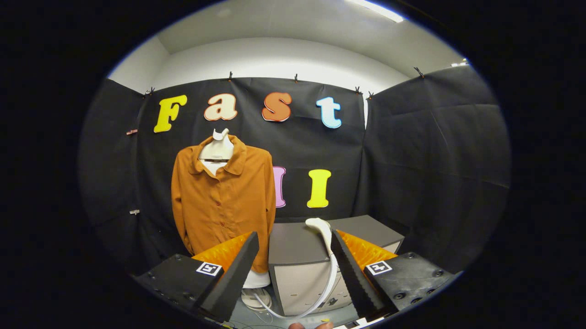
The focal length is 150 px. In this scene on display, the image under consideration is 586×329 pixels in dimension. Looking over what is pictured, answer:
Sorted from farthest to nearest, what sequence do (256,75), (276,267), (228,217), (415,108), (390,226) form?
(256,75) > (390,226) > (415,108) > (228,217) > (276,267)

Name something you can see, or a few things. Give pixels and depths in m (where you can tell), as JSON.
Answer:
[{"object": "black cloth wall", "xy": [412, 151], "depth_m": 0.673}, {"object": "grey cabinet", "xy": [302, 260], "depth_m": 0.391}, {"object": "orange-brown shirt", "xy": [223, 201], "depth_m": 0.507}, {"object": "white mannequin torso", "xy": [219, 151], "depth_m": 0.521}, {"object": "floor", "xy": [309, 319]}, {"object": "long lamp", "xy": [375, 9]}]

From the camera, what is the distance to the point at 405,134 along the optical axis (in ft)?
2.364

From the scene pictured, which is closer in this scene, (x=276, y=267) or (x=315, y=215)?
(x=276, y=267)

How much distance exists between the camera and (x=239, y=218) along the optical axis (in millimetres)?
517

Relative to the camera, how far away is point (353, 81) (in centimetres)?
106.7

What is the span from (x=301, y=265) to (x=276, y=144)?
0.806 metres

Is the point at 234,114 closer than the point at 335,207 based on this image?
Yes

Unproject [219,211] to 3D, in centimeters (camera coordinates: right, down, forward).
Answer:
(-29.3, 17.9, 50.2)

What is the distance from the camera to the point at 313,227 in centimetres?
61.0

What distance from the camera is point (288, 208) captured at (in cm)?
101.3

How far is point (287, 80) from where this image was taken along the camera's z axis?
94.0cm

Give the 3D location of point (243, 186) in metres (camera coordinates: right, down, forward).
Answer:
(-0.196, 0.066, 0.527)

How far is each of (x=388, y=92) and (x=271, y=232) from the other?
4.169 feet

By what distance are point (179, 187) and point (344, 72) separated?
1584 millimetres

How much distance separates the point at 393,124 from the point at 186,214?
4.228 feet

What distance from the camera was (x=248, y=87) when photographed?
2.891 feet

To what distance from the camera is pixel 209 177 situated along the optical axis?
0.496 meters
